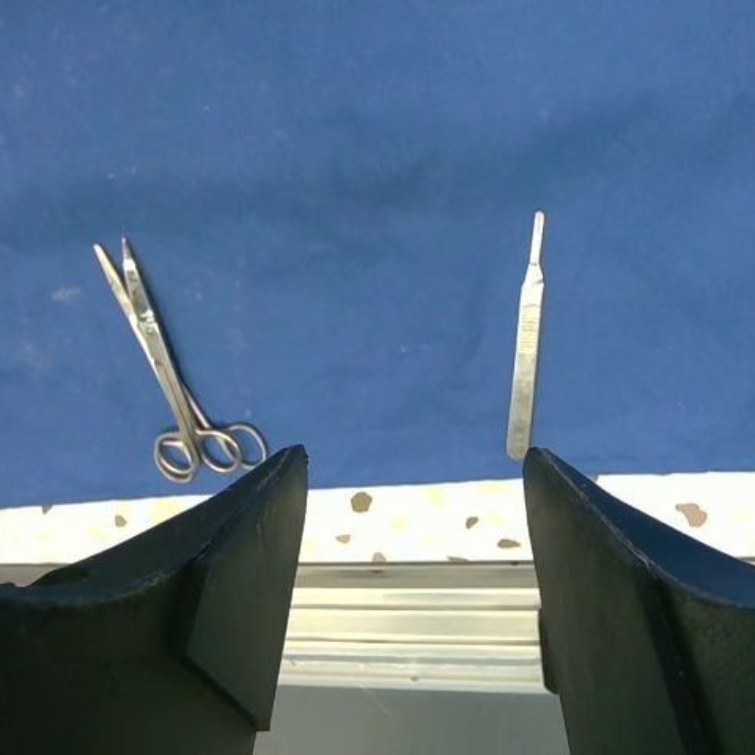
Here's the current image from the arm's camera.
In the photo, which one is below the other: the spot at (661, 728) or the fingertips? The spot at (661, 728).
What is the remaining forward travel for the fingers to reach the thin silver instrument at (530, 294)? 13.0 centimetres.
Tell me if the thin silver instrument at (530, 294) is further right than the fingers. Yes.
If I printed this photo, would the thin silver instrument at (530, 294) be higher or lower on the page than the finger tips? Higher.
